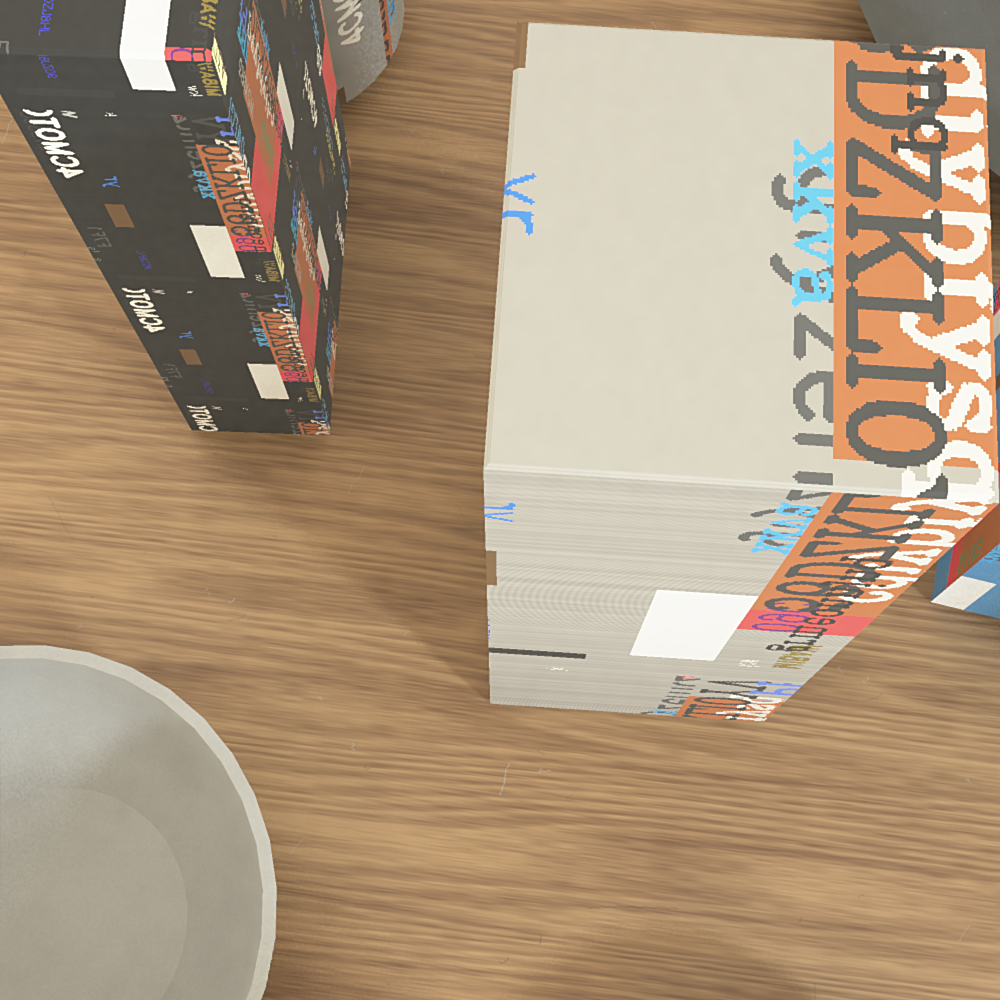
In this picture, how far from the camera is the box at x=729, y=359? Round it.
Approx. 8 inches.
Along the viewing direction, how far away is the point at x=129, y=972? Round it.
Approx. 14 inches.
Tell me the distance from the viewpoint to the point at x=806, y=418. Round it.
Approx. 8 inches.
depth from camera for the point at x=274, y=556
Round it.
Approx. 16 inches.
